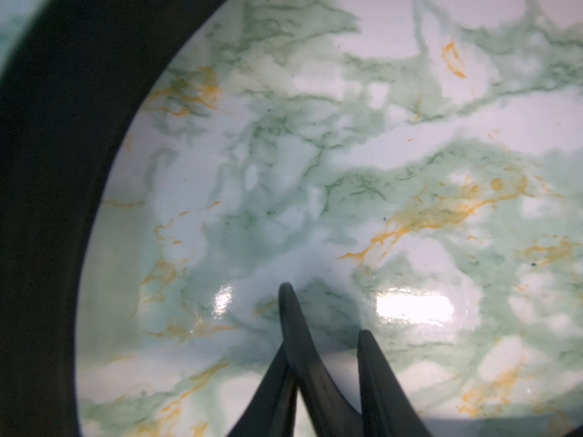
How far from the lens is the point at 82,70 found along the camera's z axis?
83 mm

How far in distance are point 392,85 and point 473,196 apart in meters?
0.049

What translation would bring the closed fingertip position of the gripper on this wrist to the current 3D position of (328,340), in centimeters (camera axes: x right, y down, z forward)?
(0.3, 0.0, 0.3)

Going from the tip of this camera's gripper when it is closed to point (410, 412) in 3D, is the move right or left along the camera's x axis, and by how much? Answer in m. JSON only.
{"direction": "right", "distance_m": 0.017}

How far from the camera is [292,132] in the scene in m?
0.085

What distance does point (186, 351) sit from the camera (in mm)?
104

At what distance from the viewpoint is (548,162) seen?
3.17 inches

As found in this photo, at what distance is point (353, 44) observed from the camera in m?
0.078

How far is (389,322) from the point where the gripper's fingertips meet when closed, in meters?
0.028

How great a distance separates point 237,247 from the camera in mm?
94

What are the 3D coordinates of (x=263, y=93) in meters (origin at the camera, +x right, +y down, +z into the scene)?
(-0.009, -0.040, 0.083)

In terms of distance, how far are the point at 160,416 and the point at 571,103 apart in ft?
0.642

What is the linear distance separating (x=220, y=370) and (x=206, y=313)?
24 mm

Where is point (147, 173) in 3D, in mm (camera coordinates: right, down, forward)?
(-49, -15, 91)

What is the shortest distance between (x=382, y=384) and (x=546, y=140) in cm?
10.0

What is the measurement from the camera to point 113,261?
9.8 centimetres

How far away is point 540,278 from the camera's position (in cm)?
8.9

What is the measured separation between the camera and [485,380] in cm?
10.0

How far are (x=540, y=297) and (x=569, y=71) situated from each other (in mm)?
82

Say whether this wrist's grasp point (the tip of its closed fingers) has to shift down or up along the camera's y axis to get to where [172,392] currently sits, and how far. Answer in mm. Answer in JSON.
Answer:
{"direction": "down", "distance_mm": 19}

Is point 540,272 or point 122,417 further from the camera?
point 122,417

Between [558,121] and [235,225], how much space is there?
0.125m

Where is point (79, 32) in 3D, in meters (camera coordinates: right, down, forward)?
(-0.063, -0.053, 0.080)

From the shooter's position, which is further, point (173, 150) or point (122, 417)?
point (122, 417)

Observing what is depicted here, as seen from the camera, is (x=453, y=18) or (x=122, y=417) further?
(x=122, y=417)
